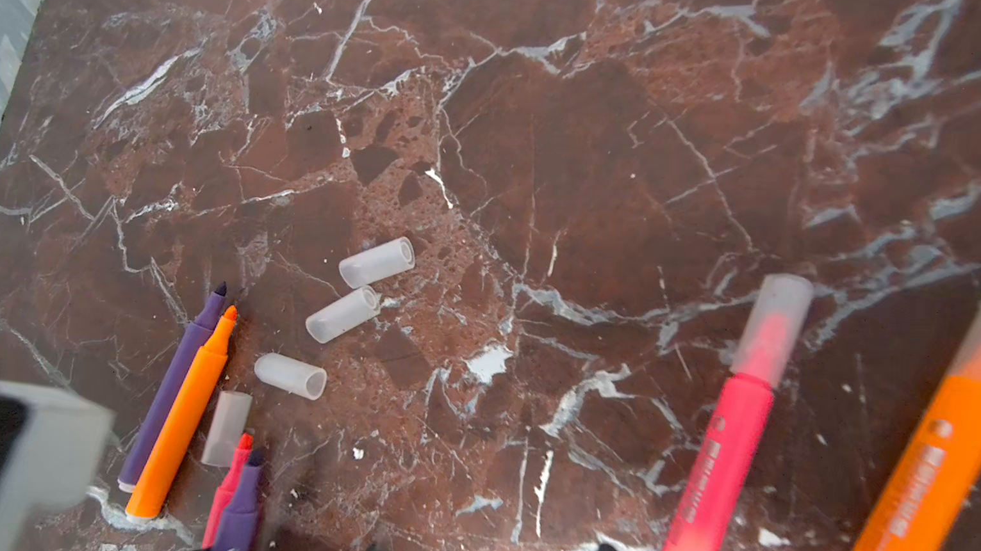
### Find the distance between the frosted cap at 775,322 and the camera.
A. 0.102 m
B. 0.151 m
B

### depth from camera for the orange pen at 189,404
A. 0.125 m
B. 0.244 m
B

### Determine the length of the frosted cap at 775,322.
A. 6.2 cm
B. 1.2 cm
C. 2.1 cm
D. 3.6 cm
D

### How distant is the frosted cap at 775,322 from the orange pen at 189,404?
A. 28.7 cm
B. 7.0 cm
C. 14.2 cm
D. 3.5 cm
A

